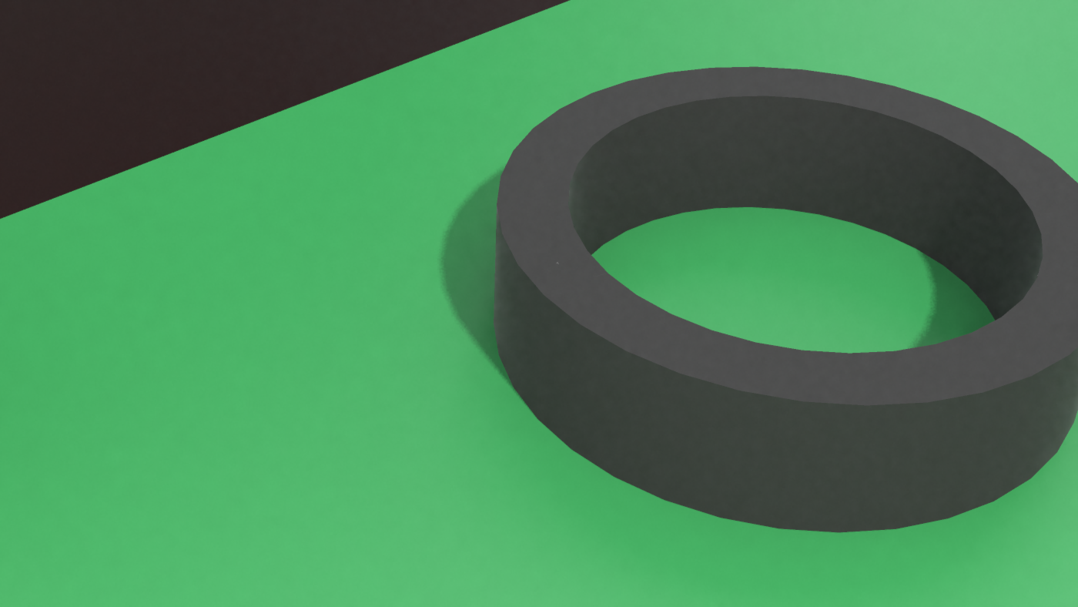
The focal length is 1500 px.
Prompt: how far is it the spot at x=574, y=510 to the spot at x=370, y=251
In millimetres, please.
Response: 74 millimeters

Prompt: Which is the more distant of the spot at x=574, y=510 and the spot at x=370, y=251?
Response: The spot at x=370, y=251

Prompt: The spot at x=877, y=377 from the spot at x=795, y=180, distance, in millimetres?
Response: 83 millimeters

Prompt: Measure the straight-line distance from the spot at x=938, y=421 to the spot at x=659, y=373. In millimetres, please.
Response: 39 millimeters

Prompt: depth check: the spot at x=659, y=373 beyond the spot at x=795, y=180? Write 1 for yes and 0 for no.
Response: 0

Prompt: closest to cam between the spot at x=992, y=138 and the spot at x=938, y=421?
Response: The spot at x=938, y=421

